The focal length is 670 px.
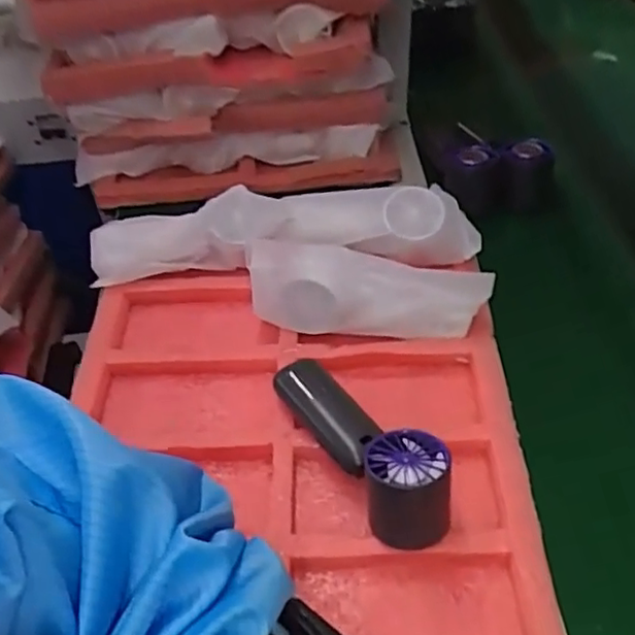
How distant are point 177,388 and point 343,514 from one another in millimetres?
177

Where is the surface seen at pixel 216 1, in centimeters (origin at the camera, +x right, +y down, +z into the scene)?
(-9.0, -28.2, 59.8)

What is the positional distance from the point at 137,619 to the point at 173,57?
0.48 metres

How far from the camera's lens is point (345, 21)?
2.117 feet

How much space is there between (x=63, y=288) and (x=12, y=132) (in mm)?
229

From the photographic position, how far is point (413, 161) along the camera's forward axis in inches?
28.62

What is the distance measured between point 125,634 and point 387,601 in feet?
0.59

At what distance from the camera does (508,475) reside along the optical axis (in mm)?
455

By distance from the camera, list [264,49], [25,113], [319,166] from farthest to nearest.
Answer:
[25,113] > [319,166] > [264,49]

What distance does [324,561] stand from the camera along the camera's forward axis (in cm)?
42.7

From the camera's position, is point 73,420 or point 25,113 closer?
point 73,420

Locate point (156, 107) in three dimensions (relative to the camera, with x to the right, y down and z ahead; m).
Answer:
(-0.162, -0.210, 0.672)

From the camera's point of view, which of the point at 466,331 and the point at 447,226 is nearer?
the point at 466,331

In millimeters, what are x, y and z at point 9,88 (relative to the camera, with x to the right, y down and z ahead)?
(-389, -290, 847)

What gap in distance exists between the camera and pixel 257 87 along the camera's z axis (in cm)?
66.7

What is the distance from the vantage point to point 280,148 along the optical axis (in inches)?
28.99

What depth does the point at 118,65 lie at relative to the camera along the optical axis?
63.4cm

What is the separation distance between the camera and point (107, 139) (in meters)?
0.71

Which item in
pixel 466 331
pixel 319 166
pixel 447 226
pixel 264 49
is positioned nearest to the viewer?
pixel 466 331

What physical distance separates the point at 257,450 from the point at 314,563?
0.306 ft

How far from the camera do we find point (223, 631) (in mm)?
309

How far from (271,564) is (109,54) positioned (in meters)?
0.50

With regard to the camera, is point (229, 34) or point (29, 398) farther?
point (229, 34)
